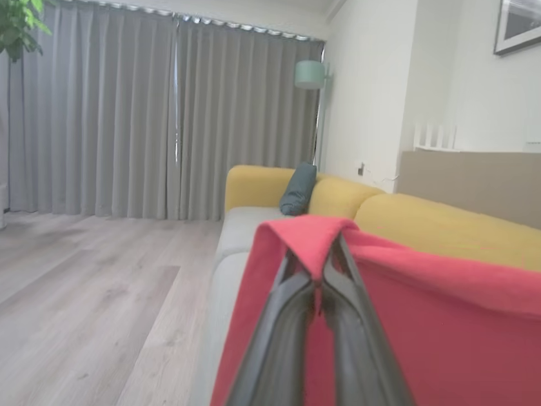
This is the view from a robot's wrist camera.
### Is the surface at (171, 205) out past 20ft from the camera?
No.

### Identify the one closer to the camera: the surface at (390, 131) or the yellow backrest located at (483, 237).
The yellow backrest located at (483, 237).

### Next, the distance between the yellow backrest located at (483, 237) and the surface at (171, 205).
Around 10.8ft.

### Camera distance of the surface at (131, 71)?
Around 11.0ft.

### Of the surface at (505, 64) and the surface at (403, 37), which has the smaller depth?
The surface at (505, 64).

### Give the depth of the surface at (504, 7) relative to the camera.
Around 4.1ft.

